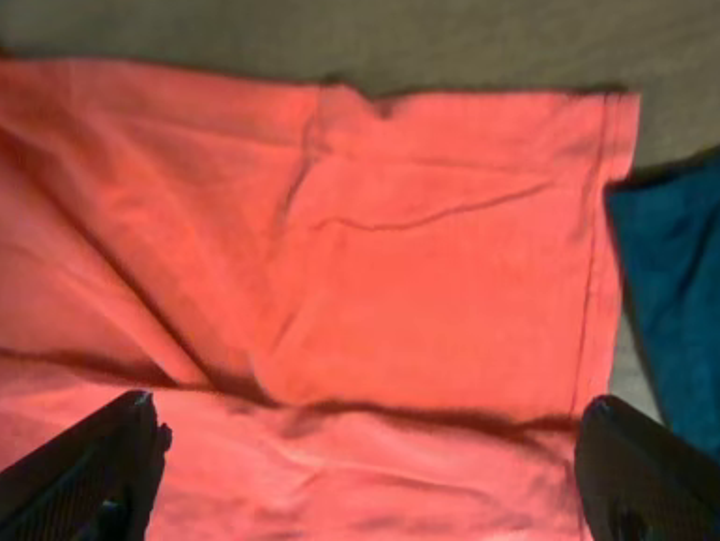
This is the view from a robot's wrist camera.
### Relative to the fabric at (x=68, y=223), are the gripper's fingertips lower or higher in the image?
lower

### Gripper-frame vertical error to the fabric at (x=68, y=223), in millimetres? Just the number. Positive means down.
94

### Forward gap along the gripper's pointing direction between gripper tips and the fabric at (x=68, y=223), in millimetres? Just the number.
259

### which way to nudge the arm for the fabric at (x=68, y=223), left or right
left

